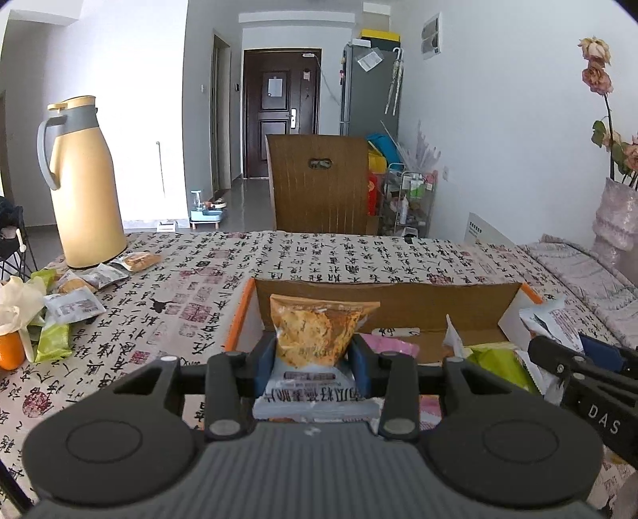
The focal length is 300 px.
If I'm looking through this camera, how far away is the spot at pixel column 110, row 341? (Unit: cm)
Looks like 28.7 centimetres.
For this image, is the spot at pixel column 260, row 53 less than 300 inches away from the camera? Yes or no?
Yes.
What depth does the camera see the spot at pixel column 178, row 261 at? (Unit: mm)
It's 471 millimetres away.
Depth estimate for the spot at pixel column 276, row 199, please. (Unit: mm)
Close to 1040 millimetres.
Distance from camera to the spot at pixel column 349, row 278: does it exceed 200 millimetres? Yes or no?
Yes.
